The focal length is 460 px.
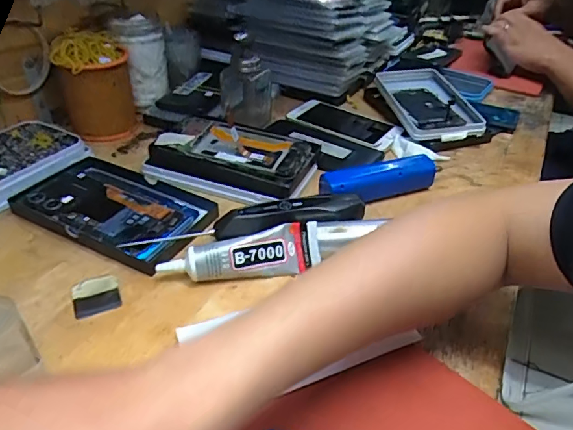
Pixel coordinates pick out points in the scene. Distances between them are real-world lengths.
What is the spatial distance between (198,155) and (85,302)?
19.4 centimetres

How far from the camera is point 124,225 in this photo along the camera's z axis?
44.4cm

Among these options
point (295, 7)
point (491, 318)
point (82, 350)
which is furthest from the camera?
point (295, 7)

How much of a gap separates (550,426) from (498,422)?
1.00 m

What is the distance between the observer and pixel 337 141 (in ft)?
1.96

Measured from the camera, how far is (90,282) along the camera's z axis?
0.40 m

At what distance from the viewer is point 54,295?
39.0cm

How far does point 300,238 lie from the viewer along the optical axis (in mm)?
405

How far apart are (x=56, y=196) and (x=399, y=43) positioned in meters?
0.63

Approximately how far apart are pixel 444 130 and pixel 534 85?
0.33 meters

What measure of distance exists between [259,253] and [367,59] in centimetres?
49.5

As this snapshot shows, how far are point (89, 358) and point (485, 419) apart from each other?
277mm

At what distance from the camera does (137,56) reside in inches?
24.32

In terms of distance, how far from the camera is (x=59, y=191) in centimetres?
48.4

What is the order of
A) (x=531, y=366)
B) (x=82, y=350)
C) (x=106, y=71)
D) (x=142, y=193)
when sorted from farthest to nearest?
(x=531, y=366)
(x=106, y=71)
(x=142, y=193)
(x=82, y=350)

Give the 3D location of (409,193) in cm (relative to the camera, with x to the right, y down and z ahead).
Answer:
(13.9, -2.5, 51.4)

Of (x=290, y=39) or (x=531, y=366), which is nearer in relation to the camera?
(x=290, y=39)

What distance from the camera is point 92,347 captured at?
349 millimetres

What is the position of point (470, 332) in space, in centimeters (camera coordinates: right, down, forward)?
(15.0, 9.5, 36.4)

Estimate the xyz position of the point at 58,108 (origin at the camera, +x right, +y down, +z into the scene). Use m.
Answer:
(-0.292, -0.137, 0.613)

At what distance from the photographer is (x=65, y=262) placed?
1.393ft

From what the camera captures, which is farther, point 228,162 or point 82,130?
point 82,130

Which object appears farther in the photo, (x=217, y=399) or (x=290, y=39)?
(x=290, y=39)
